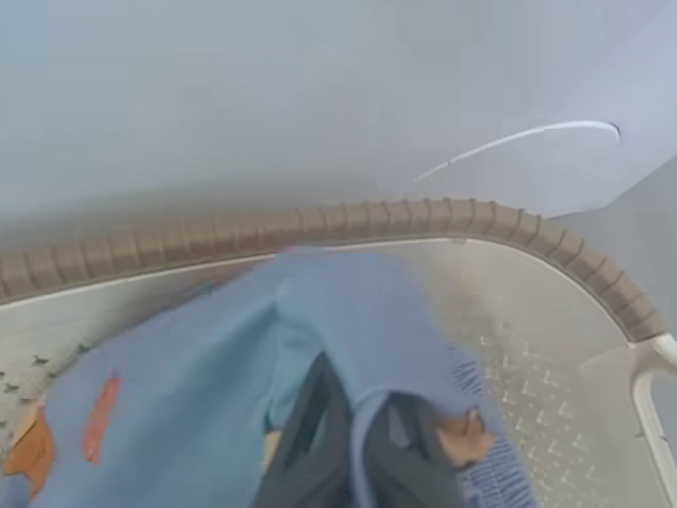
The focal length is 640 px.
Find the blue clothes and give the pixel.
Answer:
[157, 499]

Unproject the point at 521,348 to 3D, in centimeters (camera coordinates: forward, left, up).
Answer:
(22.5, -6.5, -3.4)

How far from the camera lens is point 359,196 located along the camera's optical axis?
0.20 meters

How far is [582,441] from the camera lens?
216 mm

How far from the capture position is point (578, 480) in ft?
0.73

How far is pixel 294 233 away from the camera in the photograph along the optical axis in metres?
0.17

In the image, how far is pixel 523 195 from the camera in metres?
0.24

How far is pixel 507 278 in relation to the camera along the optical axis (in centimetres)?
20.6

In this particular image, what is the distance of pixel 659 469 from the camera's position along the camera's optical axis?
192 mm

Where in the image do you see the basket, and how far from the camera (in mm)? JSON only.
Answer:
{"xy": [328, 221], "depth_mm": 175}

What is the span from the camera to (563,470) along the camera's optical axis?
22.7 cm

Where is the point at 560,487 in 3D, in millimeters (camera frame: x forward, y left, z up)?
(230, -81, -86)

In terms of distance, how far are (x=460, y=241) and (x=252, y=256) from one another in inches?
2.51
